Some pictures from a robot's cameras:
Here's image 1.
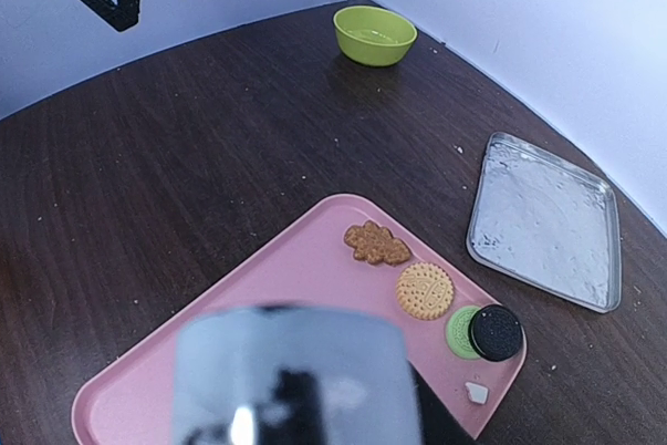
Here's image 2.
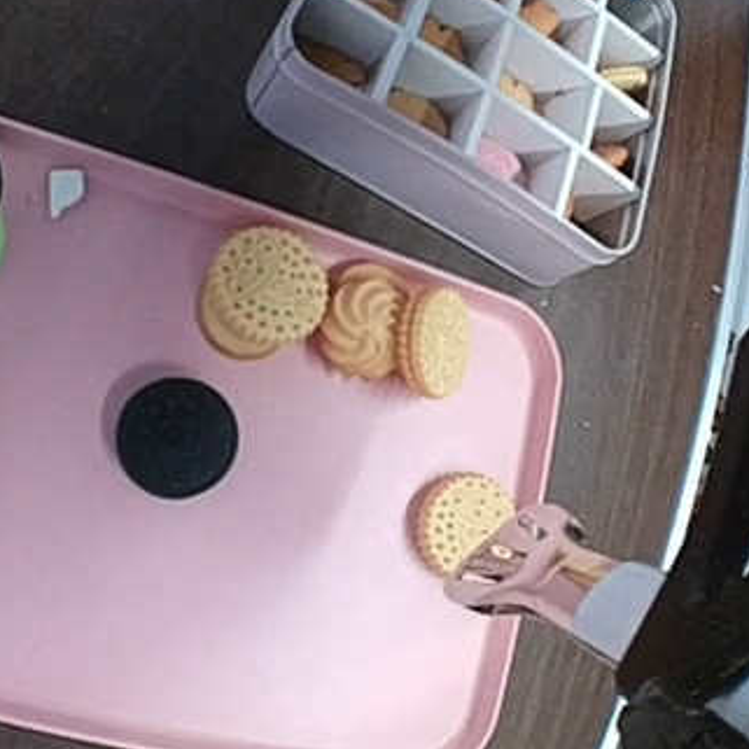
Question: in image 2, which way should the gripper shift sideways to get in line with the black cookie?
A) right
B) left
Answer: B

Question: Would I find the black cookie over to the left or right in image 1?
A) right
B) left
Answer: A

